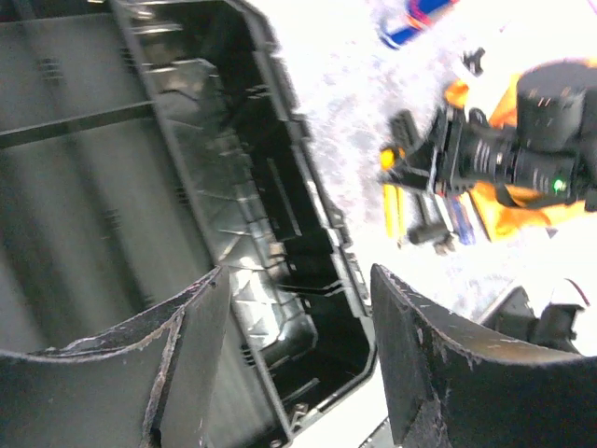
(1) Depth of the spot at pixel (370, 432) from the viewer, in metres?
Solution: 0.508 m or so.
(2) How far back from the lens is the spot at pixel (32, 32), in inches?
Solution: The camera is 9.9 in from the spot at pixel (32, 32).
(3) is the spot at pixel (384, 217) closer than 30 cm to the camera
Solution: no
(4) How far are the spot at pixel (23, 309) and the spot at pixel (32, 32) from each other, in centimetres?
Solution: ~19.0 cm
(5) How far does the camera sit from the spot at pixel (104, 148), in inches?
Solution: Its depth is about 10.5 in.
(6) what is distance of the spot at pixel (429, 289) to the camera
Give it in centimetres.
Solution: I'd estimate 59.0 cm.
